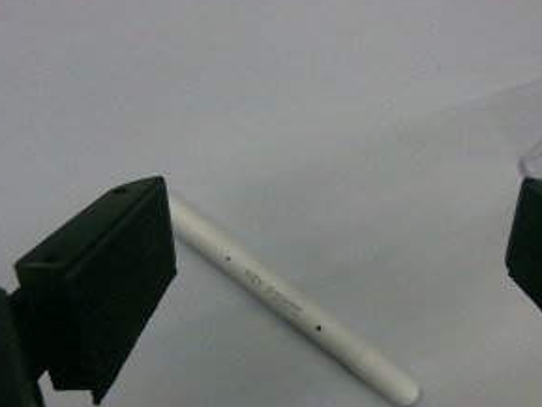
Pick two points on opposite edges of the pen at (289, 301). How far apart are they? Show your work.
True span ≈ 1.3 cm
Opposite edges: (279, 315), (297, 292)
Span in pixels = √((297 - 279)² + (315 - 292)²) = 29 px
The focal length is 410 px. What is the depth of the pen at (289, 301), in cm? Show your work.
Distance from the camera = focal length · true span / span in pixels = 410 · 1.3 / 29 = 18.4 cm
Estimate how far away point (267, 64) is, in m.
0.23
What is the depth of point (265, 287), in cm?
17.8
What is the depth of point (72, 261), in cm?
6.4
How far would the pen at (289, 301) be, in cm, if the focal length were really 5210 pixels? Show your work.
Distance from the camera = focal length · true span / span in pixels = 5210 · 1.3 / 29 = 233.6 cm
